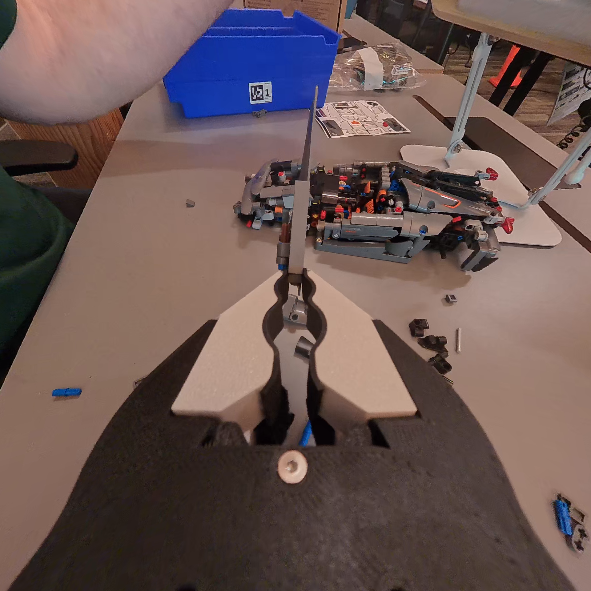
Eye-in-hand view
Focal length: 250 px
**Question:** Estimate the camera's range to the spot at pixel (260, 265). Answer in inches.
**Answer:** 10.1

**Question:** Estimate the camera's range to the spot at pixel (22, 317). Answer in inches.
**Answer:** 8.1

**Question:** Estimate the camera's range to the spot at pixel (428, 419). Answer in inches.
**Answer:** 2.4

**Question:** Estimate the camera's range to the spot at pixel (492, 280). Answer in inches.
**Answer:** 10.3

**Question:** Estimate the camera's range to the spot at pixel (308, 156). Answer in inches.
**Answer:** 5.9

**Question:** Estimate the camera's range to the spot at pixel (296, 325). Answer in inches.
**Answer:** 8.6

